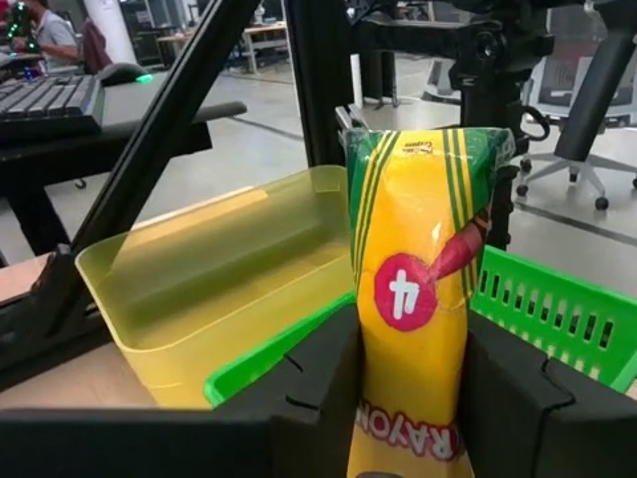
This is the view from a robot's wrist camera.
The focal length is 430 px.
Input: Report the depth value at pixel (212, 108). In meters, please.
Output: 0.638
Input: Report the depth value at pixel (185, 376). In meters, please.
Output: 0.180
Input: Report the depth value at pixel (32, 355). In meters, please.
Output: 0.269
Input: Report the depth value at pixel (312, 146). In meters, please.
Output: 0.341
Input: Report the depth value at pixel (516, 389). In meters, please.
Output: 0.064
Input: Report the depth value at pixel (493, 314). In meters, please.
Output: 0.221
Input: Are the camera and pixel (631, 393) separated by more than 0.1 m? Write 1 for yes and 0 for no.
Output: 1
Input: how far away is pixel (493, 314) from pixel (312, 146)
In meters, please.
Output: 0.191
